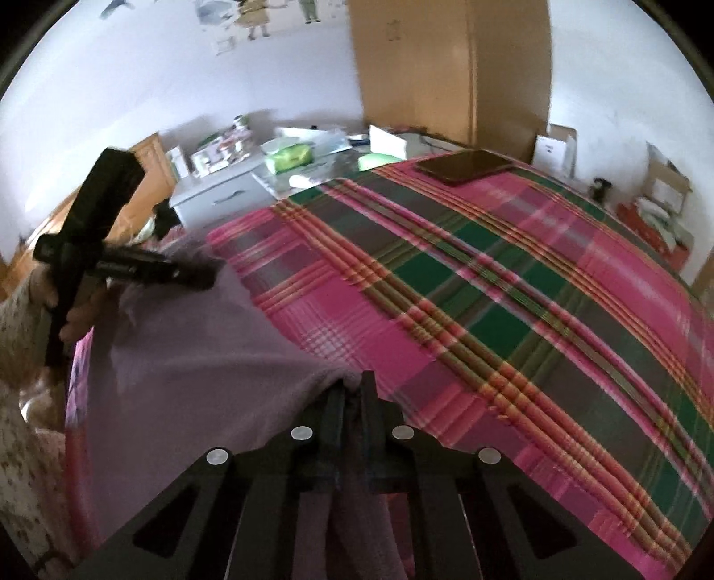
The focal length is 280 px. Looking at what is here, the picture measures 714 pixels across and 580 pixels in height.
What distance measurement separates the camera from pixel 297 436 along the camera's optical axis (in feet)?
0.248

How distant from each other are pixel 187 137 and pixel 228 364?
1445 millimetres

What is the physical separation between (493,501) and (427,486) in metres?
0.017

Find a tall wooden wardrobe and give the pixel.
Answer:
(451, 72)

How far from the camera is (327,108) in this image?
1231mm

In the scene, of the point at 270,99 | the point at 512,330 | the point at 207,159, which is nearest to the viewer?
the point at 512,330

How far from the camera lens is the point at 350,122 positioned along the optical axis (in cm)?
134.9

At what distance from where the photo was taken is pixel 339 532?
3.88 inches

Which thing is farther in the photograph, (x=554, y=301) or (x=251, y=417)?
(x=554, y=301)

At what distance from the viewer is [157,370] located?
0.566 ft

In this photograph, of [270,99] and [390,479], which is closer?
[390,479]

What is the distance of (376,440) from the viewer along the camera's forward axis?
76 mm

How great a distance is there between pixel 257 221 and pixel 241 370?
224mm

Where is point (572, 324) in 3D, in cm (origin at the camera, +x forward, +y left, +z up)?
(16.9, -17.4, -1.4)

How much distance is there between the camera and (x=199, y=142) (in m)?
1.053

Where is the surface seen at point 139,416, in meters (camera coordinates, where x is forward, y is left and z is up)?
(0.148, 0.165, -0.084)

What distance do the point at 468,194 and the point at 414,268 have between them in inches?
6.20

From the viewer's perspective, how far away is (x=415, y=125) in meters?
1.005
